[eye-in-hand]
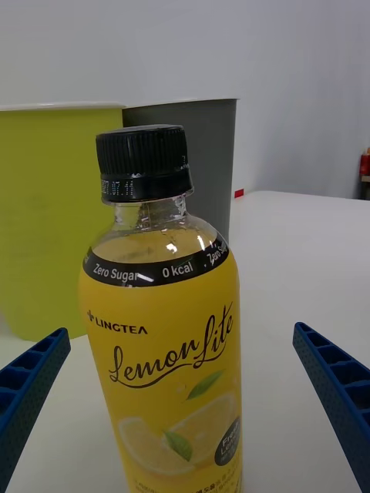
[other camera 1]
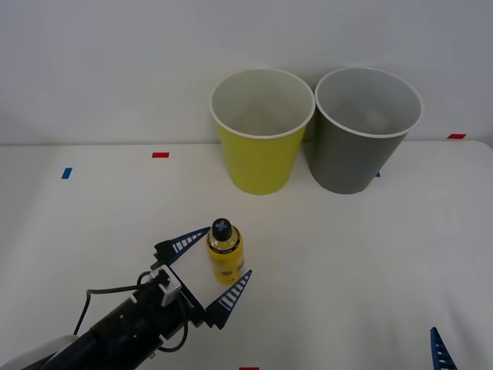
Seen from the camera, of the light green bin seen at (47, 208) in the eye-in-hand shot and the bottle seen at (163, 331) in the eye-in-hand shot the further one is the light green bin.
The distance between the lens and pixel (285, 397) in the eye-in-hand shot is 23.9 cm.
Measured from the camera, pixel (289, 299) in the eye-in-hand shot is 36.5 cm away.
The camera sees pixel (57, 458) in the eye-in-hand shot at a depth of 21.1 cm.
